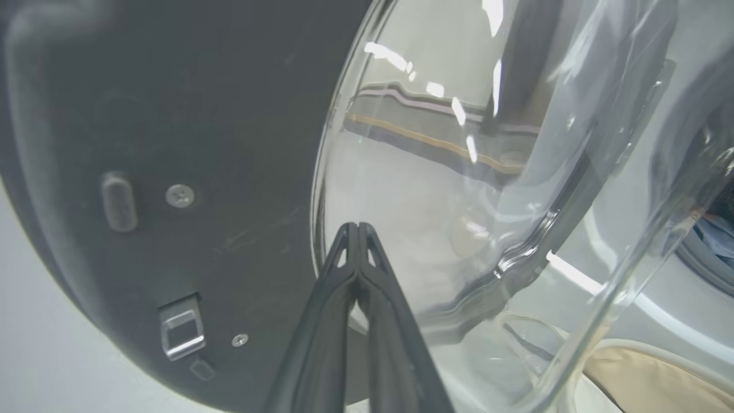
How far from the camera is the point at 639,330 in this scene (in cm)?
36.6

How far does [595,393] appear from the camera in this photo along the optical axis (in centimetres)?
38.9

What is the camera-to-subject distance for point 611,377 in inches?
14.93

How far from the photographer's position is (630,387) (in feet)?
1.213

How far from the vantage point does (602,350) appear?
14.86 inches

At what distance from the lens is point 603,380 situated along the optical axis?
38.5 cm

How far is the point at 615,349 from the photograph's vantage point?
0.373 meters

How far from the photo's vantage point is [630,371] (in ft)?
1.197

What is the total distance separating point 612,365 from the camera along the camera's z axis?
0.374m
